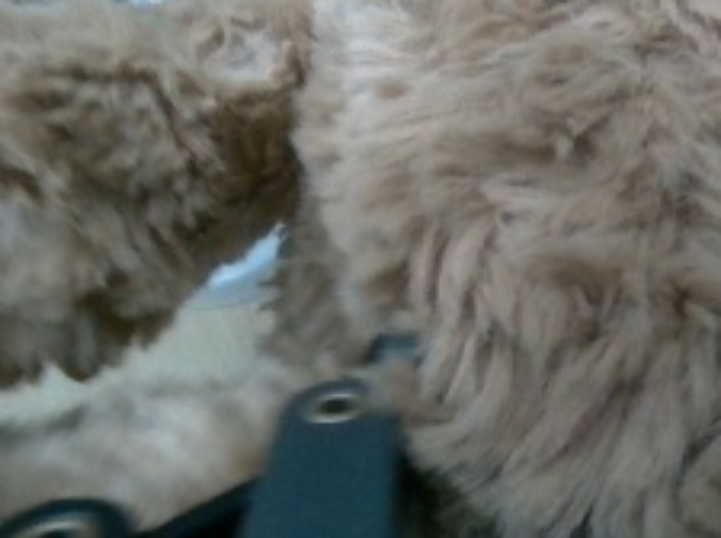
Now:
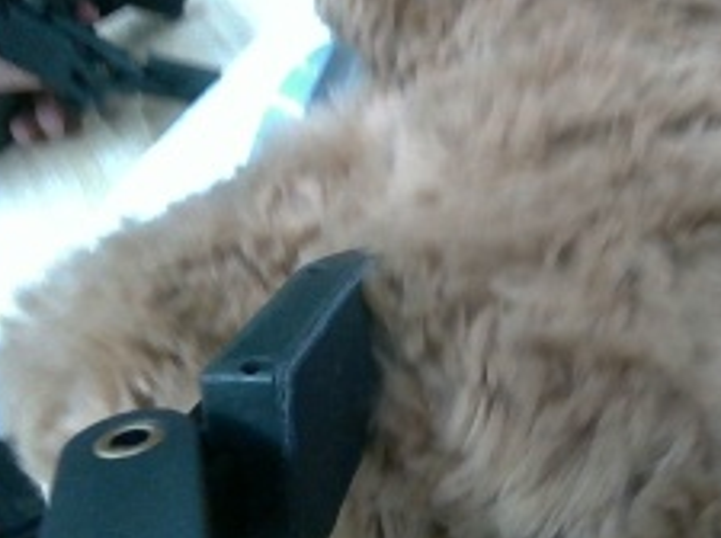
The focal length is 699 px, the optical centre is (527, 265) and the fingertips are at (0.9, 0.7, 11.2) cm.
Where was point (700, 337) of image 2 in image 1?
[691, 167]
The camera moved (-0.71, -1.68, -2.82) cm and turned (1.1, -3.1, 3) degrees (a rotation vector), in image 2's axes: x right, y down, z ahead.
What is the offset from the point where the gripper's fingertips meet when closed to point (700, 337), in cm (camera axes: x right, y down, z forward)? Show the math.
Match in image 1: (691, 167)
Lens distortion: small
Without the rotation = (691, 167) rotated by (-1.1, 3.1, -3) degrees = (726, 170)
Disparity in y = 170 - 337 = -167 px
Pixels from centre = 170 - 265 = -95 px
Depth = (focal length * move down - pixels from centre * move ahead) / disparity = (699 * (-1.68) - (-95) * (-2.82)) / (-167) = (-1174.32 - 267.9) / (-167) = -1442.22 / (-167) = 8.6 cm
Right of the camera = (x - centre x) * depth / focal length = (700 - 527) * 8.6 / 699 = 2.1 cm
Down from the camera = (y - centre y) * depth / focal length = (337 - 265) * 8.6 / 699 = 0.9 cm
From the fingertips = (right, down, depth) - fingertips = (2.1, 0.9, 8.6) - (0.9, 0.7, 11.2) = (1.2, 0.2, -2.6) cm
Between the fingers? maybe
